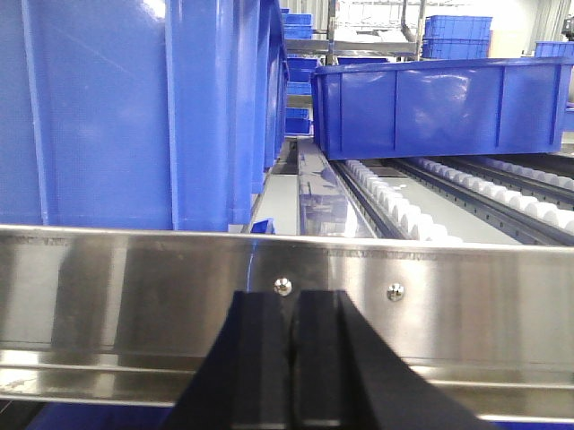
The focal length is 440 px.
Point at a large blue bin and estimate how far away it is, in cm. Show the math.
Position in the image: (471, 107)
Edge pixels: (442, 60), (446, 154)
Span in the image = sqrt((446 - 442)^2 + (154 - 60)^2) = 94 px
Actual span ≈ 16.9 cm
Depth = focal length * actual span / span in the image = 440 * 16.9 / 94 = 79.1 cm
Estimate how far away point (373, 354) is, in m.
0.083
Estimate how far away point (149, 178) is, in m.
0.248
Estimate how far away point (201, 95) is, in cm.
23.8
